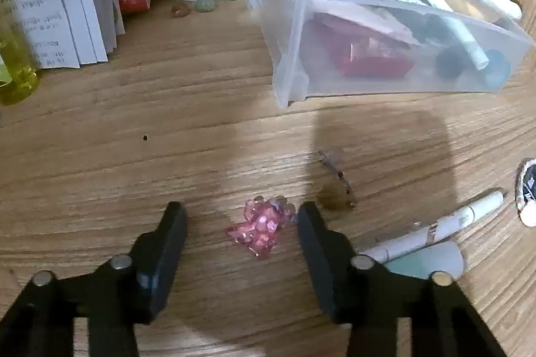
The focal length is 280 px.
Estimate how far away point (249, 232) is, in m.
0.124
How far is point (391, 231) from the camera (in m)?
0.122
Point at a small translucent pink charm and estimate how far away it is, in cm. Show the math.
Location: (266, 217)
Edges: (244, 207), (278, 232)
Apparent size = sqrt((278 - 244)**2 + (232 - 207)**2) = 42 px
Actual size ~ 2.0 cm
Depth = focal length * actual size / apparent size = 280 * 2.0 / 42 = 13.3 cm
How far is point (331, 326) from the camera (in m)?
0.096
